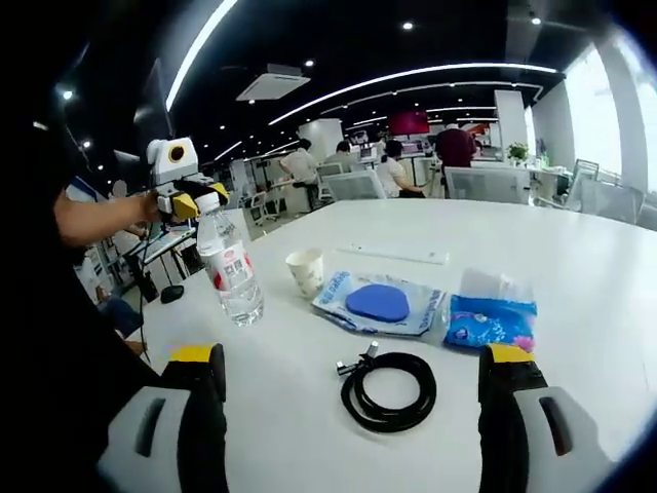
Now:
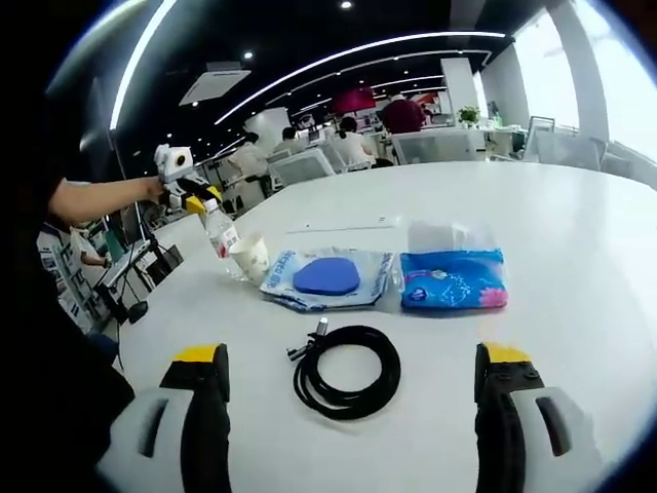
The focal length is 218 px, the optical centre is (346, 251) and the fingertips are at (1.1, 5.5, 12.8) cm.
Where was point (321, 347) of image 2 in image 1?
[369, 367]
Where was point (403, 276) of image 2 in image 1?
[450, 315]
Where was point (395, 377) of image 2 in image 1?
[431, 401]
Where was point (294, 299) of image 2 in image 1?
[345, 318]
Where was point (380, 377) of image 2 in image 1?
[418, 399]
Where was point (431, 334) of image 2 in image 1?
[466, 369]
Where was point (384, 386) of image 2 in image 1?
[421, 408]
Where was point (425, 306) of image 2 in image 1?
[465, 344]
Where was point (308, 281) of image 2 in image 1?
[360, 304]
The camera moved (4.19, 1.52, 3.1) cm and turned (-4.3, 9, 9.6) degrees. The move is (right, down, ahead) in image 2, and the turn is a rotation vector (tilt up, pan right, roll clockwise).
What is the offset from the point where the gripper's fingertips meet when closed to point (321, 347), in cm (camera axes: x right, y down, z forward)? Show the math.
Match in image 1: (369, 367)
Lens distortion: too large to triangulate
Estimated depth ≈ 23.2 cm
Right of the camera ≈ -2.9 cm
Down from the camera ≈ 11.1 cm
From the fingertips = (right, down, depth) - fingertips = (-2.9, 11.1, 23.2) - (1.1, 5.5, 12.8) = (-4.0, 5.6, 10.4) cm
Between the fingers? no
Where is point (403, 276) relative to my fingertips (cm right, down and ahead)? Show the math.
Match in image 1: (450, 315)
Lens distortion: too large to triangulate
Estimated depth ≈ 26.4 cm
Right of the camera ≈ 7.1 cm
Down from the camera ≈ 3.2 cm
From the fingertips = (right, down, depth) - fingertips = (7.1, 3.2, 26.4) - (1.1, 5.5, 12.8) = (6.0, -2.3, 13.6) cm
Between the fingers? no
